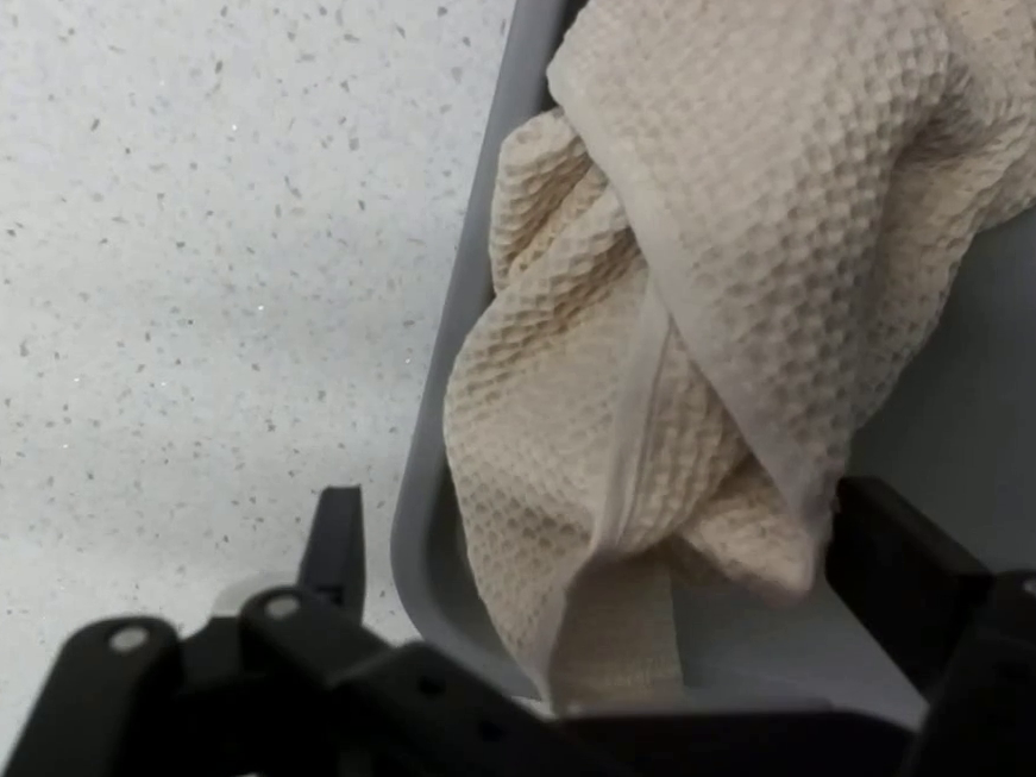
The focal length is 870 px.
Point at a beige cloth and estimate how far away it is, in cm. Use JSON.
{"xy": [760, 215], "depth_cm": 16.5}
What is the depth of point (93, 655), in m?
0.103
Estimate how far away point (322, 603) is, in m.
0.114
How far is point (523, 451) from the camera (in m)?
0.196
